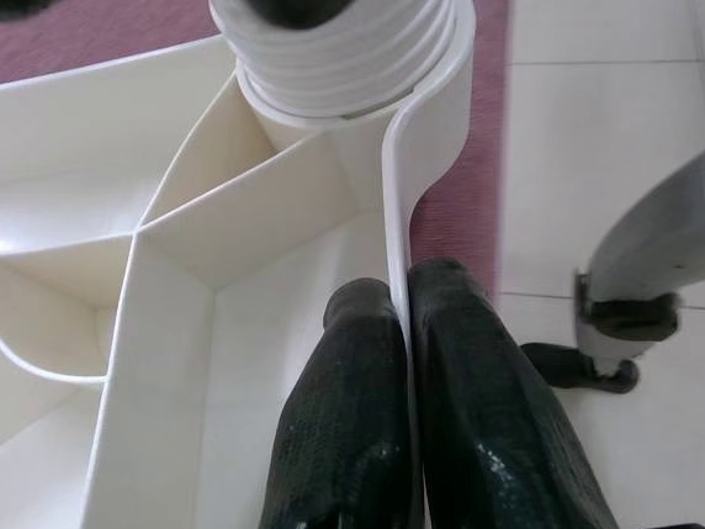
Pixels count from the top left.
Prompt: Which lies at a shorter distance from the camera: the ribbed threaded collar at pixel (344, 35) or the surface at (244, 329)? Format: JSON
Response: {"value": "ribbed threaded collar at pixel (344, 35)"}

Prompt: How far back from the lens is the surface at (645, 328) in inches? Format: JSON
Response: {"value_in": 18.3}

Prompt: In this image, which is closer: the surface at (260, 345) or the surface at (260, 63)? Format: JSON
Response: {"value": "surface at (260, 63)"}

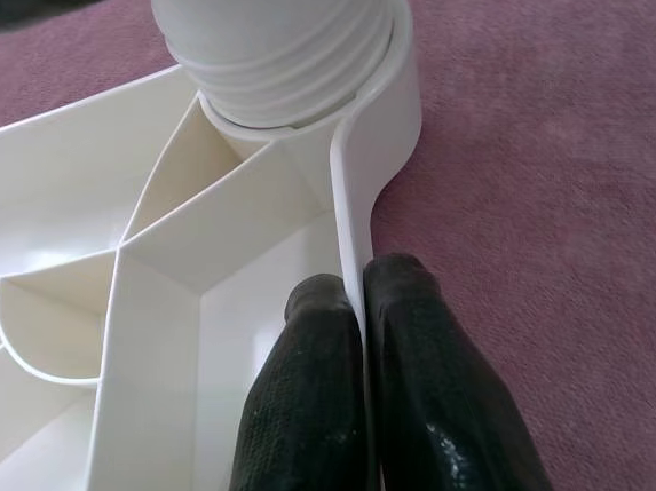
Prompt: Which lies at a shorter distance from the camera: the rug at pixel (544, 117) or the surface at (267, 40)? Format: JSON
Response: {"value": "surface at (267, 40)"}

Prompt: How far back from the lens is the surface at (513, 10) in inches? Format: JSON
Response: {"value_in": 6.3}

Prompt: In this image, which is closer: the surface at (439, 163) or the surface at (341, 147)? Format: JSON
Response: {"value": "surface at (341, 147)"}

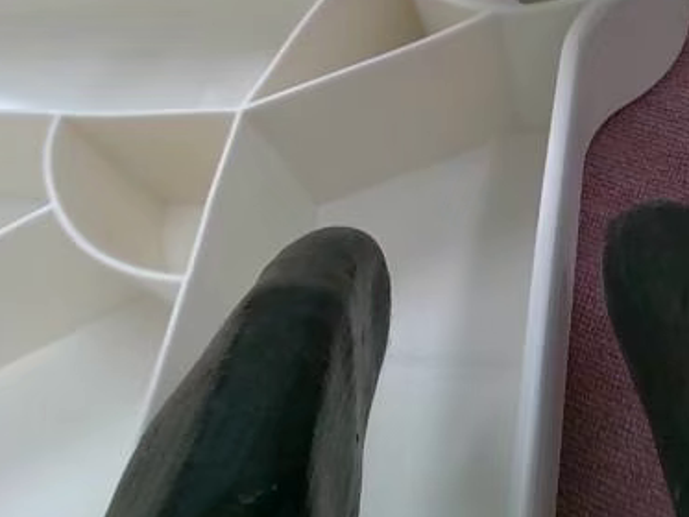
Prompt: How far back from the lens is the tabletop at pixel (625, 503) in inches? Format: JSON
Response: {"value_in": 4.3}

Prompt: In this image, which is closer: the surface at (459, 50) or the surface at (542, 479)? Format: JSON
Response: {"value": "surface at (542, 479)"}

